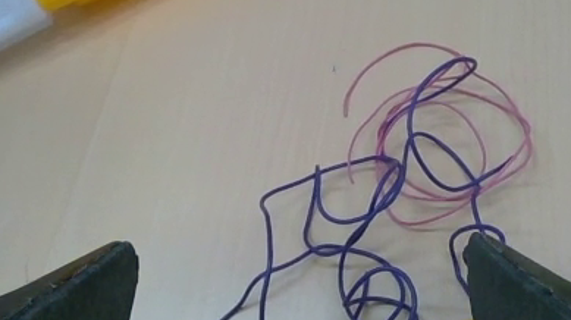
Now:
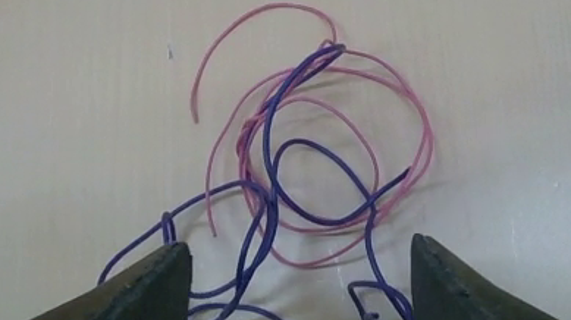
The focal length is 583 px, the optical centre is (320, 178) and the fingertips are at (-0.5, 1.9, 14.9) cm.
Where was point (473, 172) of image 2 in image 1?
[561, 178]
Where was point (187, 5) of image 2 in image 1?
[352, 37]
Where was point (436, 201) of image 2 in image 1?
[528, 196]
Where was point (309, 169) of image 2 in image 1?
[429, 155]
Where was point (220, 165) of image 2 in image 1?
[360, 145]
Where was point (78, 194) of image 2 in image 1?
[245, 155]
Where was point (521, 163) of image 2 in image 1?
out of view
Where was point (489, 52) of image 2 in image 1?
out of view
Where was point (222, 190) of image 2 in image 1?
[360, 162]
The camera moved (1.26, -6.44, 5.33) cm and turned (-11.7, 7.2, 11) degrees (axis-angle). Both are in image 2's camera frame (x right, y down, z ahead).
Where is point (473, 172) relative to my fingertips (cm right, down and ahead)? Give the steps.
Same point in image 1: (561, 178)
Lens distortion: small
Without the rotation = (561, 178) rotated by (11.7, -7.2, -11) degrees = (469, 21)
Shift in y = 21 - 172 = -151 px
Pixels from centre = 21 - 178 = -157 px
Depth = (focal length · move down - pixels from centre · move ahead) / shift = (583 · (-6.44) - (-157) · 5.33) / (-151) = (-3754.52 - (-836.81)) / (-151) = -2917.71 / (-151) = 19.3 cm
Right of the camera = (x - centre x) · depth / focal length = (473 - 320) · 19.3 / 583 = 5.1 cm
Down from the camera = (y - centre y) · depth / focal length = (172 - 178) · 19.3 / 583 = -0.2 cm
From the fingertips = (right, down, depth) - fingertips = (5.1, -0.2, 19.3) - (-0.5, 1.9, 14.9) = (5.6, -2.1, 4.4) cm
Is that point where the fingertips would close? no
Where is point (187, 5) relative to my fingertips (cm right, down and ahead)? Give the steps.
Same point in image 1: (352, 37)
Lens distortion: small
Without the rotation = (352, 37) rotated by (11.7, -7.2, -11) degrees = (237, -94)
Shift in y = -94 - 5 = -99 px
Pixels from centre = -94 - 178 = -272 px
Depth = (focal length · move down - pixels from centre · move ahead) / shift = (583 · (-6.44) - (-272) · 5.33) / (-99) = (-3754.52 - (-1449.76)) / (-99) = -2304.76 / (-99) = 23.3 cm
Right of the camera = (x - centre x) · depth / focal length = (187 - 320) · 23.3 / 583 = -5.3 cm
Down from the camera = (y - centre y) · depth / focal length = (5 - 178) · 23.3 / 583 = -6.9 cm
From the fingertips = (right, down, depth) - fingertips = (-5.3, -6.9, 23.3) - (-0.5, 1.9, 14.9) = (-4.8, -8.8, 8.4) cm
Is that point where the fingertips would close? no
